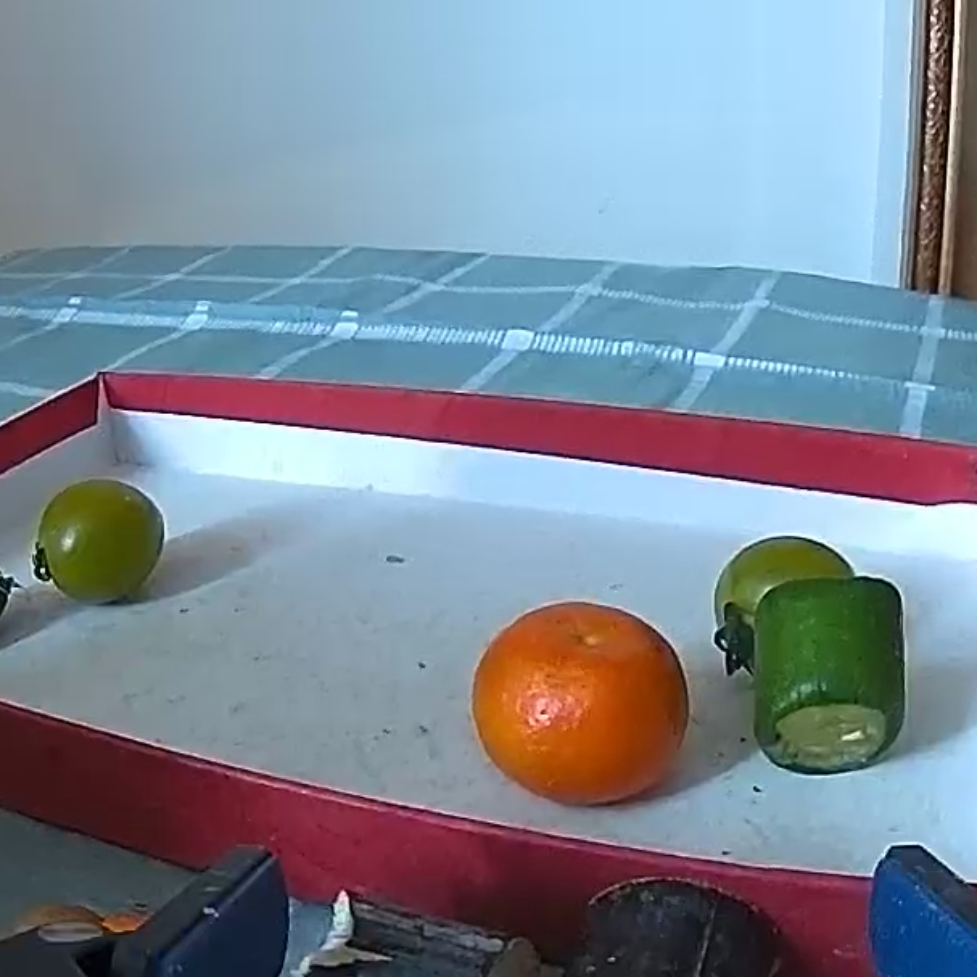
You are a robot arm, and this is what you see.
Question: If you reflected this image in a mirror held along its side edge, would the reflection show the tangerine at pixel (578, 702) to the left or right of the green tomato at pixel (95, 528)?
Answer: Left.

Question: Suppose a toy car drives from the green tomato at pixel (95, 528) straight to the photo's right side. Does it have to cross the middle of the photo?
Answer: Yes.

